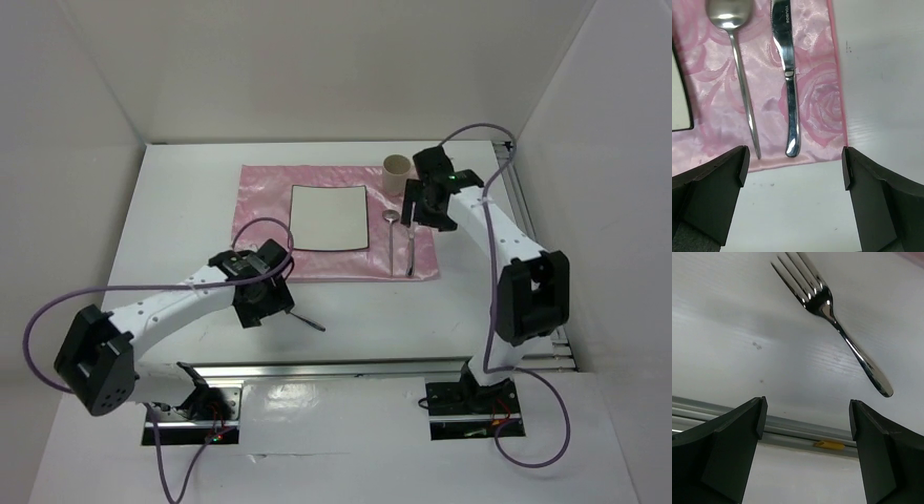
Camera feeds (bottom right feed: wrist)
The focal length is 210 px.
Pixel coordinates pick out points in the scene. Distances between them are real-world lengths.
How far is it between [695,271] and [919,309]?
194 millimetres

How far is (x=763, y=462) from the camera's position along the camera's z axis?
286 mm

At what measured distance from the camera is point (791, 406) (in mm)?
243

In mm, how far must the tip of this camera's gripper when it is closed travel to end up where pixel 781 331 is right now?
77

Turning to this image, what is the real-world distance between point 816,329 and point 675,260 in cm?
11.8

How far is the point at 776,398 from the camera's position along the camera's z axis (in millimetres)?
235

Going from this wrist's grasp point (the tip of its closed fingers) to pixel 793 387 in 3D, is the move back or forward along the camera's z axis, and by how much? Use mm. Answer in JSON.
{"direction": "forward", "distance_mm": 78}

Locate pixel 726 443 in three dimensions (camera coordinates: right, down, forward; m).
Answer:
(-0.032, 0.029, 0.094)

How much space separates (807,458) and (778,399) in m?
0.11

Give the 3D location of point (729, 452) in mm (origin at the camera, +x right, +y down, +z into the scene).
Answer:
(-32, 34, 97)

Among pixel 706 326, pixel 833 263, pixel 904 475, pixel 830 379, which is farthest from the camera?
pixel 830 379

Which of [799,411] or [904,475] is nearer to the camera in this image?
[904,475]

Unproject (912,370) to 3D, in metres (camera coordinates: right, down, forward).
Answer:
(0.130, -0.008, 0.225)

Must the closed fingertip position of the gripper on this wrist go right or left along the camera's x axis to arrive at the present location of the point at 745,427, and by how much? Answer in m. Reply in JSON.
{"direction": "left", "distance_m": 0.035}

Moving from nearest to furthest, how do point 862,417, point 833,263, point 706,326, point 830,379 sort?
point 862,417
point 833,263
point 706,326
point 830,379

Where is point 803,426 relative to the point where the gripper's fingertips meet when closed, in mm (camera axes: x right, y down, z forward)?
(1, 43, 114)

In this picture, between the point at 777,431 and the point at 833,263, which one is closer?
the point at 833,263

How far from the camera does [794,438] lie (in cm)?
27.8

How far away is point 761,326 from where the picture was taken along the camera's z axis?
0.618 ft

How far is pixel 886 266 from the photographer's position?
16.4 centimetres

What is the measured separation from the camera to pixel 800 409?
24.7 centimetres

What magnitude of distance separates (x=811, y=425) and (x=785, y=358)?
10.2 centimetres

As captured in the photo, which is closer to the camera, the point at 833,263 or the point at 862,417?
the point at 862,417

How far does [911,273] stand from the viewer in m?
0.17

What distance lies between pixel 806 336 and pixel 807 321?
15mm

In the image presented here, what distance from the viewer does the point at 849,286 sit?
0.17 metres

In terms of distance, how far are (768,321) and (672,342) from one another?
0.291ft
